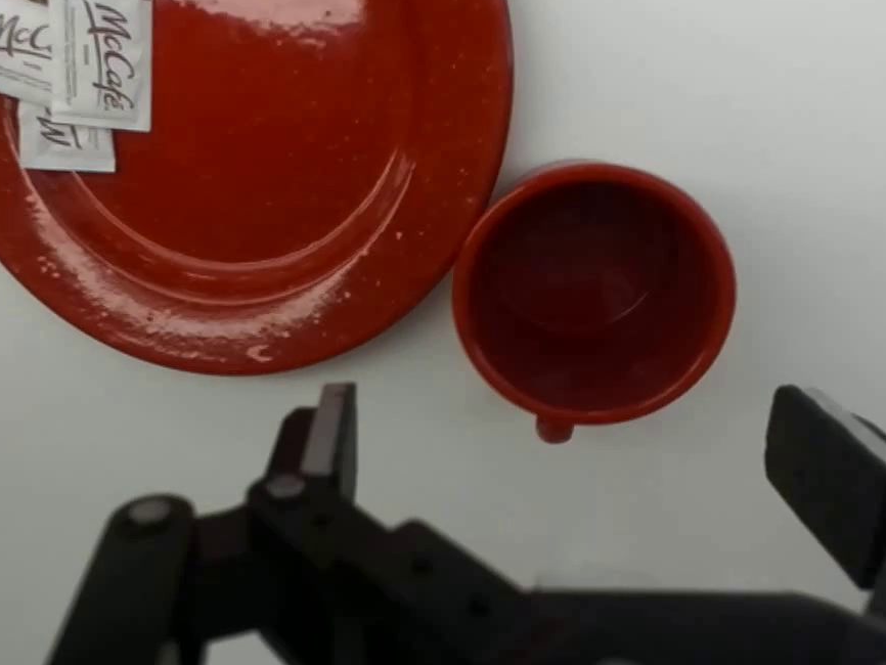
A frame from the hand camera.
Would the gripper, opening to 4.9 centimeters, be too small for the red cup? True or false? True
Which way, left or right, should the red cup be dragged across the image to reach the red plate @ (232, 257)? Left
